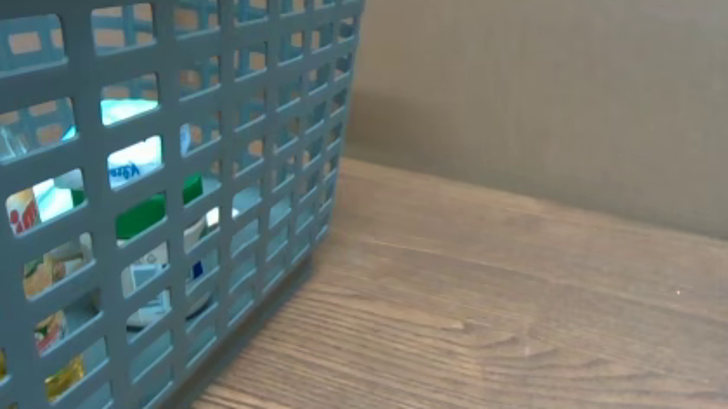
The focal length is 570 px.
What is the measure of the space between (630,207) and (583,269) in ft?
0.494

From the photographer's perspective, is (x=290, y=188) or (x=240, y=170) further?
(x=290, y=188)

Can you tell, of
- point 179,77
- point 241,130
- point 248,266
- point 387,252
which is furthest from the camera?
point 387,252

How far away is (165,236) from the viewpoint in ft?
0.777

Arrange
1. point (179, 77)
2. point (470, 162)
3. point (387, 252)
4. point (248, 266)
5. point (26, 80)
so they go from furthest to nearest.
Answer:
point (470, 162)
point (387, 252)
point (248, 266)
point (179, 77)
point (26, 80)

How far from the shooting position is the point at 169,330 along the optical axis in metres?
0.262

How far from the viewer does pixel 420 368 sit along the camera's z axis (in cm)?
35.7

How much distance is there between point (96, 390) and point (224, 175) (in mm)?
102

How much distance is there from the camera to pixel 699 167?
0.537 meters

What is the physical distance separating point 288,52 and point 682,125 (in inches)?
16.64

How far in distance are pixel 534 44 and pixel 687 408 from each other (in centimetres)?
37.7

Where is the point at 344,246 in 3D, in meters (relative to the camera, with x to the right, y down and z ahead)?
(-0.016, 0.037, 0.493)

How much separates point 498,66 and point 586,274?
0.798 ft

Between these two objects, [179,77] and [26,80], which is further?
[179,77]

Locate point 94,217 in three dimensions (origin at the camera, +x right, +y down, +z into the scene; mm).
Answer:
(-87, 5, 195)

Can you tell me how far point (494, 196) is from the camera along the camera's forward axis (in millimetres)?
607

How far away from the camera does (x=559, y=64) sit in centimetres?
56.2

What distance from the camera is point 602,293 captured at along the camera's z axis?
444 millimetres

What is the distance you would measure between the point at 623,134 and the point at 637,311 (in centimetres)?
21.4

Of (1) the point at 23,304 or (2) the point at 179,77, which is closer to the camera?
(1) the point at 23,304

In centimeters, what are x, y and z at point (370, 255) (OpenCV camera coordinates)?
(0.7, 4.4, 48.2)

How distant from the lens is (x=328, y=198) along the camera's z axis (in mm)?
416

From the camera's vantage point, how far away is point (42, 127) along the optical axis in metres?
0.474
